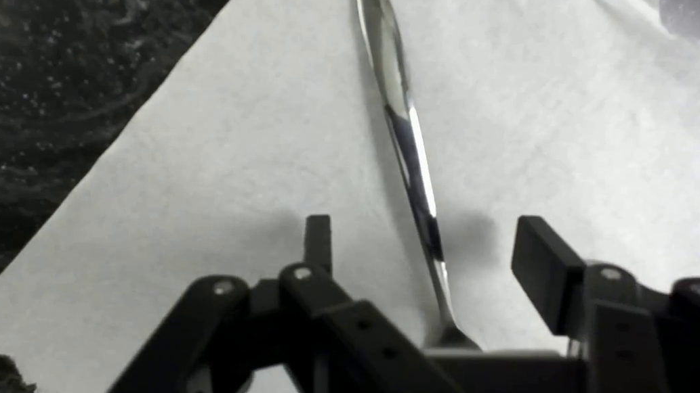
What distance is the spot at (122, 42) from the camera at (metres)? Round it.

0.16 m

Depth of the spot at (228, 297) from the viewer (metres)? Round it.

0.11 m

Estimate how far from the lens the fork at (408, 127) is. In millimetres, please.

171 mm

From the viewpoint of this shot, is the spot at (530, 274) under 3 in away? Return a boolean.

false

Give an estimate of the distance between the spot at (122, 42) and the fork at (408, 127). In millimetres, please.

101 mm

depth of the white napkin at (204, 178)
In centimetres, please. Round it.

17 cm

